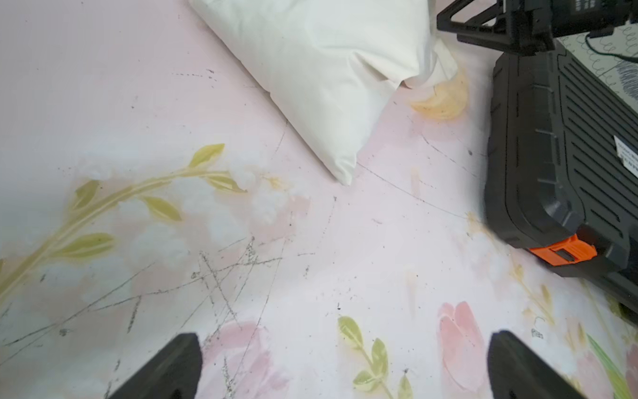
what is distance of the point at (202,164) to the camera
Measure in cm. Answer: 24.3 cm
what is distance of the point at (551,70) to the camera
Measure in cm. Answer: 35.1 cm
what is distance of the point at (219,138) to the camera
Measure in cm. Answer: 25.4 cm
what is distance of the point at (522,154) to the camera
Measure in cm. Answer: 31.2 cm
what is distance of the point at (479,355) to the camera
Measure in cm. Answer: 28.6 cm
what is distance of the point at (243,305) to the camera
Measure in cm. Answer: 22.7 cm
